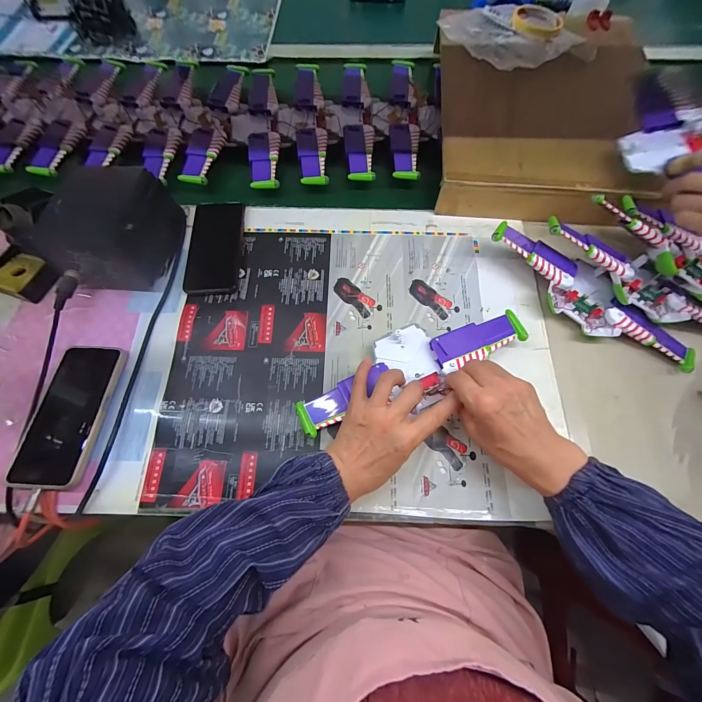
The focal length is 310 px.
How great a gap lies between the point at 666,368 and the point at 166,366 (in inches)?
25.23

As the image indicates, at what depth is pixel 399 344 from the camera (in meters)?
0.389

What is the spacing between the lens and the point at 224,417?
1.236 feet

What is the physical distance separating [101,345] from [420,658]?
18.63 inches

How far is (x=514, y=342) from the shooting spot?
1.358 feet

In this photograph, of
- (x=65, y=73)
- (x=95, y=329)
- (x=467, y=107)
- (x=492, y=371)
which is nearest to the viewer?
(x=492, y=371)

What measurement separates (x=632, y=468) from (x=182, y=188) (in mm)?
731

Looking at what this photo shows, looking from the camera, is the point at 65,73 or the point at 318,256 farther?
the point at 65,73

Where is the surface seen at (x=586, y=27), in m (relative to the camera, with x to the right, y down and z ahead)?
(0.420, -0.577, 0.553)

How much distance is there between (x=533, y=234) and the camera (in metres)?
0.479

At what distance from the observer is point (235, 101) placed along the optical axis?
548 millimetres

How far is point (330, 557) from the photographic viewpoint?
0.362m

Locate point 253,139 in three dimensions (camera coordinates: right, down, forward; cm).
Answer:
(-16.2, -34.9, 51.3)

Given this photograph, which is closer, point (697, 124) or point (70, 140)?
point (697, 124)

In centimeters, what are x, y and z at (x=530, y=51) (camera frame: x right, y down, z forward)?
(30.1, -50.3, 52.2)

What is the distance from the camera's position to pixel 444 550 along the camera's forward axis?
0.377 metres

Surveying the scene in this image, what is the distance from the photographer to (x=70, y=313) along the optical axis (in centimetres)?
40.6

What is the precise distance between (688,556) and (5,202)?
80.8 cm

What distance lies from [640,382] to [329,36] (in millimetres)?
879

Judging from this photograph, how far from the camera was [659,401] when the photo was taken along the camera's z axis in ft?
1.261

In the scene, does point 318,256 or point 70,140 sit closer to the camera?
point 318,256

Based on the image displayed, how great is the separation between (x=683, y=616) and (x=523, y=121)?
595 mm

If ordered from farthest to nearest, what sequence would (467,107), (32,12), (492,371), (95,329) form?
(32,12) > (467,107) > (95,329) > (492,371)
